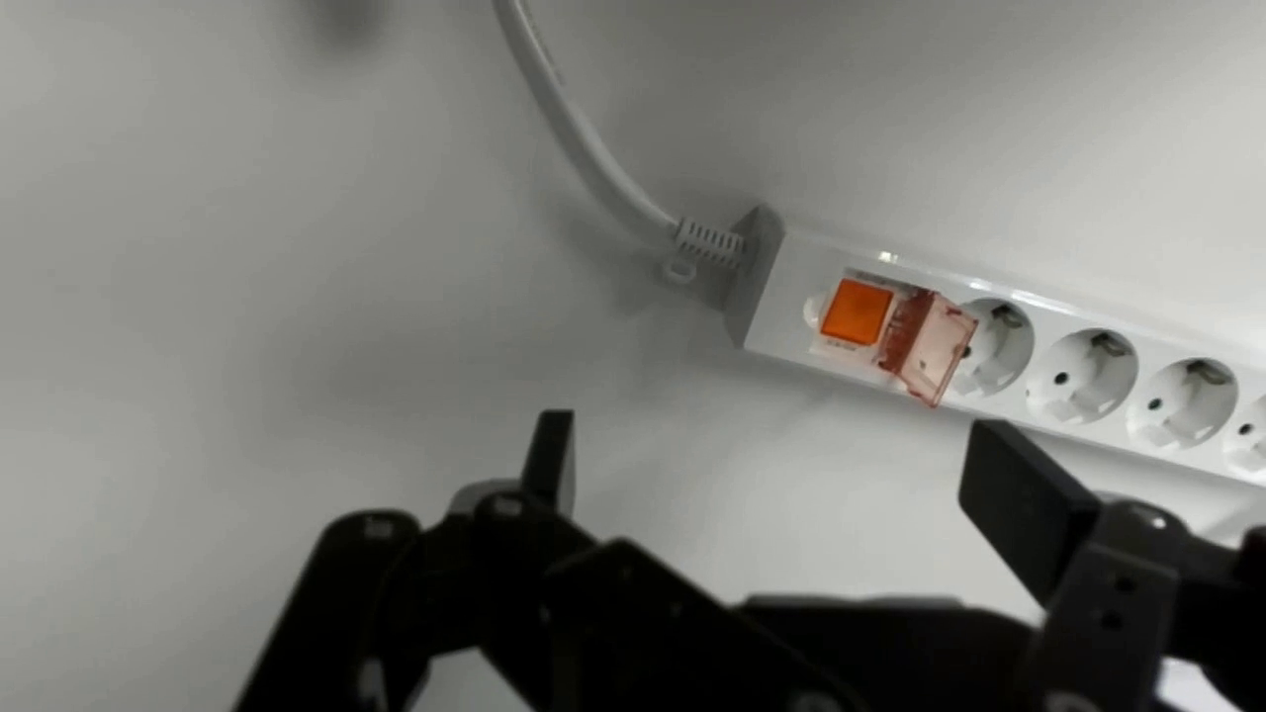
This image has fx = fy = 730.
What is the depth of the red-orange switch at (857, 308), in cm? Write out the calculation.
Physical span ≈ 2.1 cm
Edge pixels: (846, 340), (866, 283)
Apparent span = √((866 − 846)² + (340 − 283)²) = 60 px
Depth = focal length × physical span ÷ apparent span = 730 × 2.1 ÷ 60 = 25.6 cm
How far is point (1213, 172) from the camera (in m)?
0.274
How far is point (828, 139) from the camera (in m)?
0.267
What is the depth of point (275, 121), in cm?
26.2
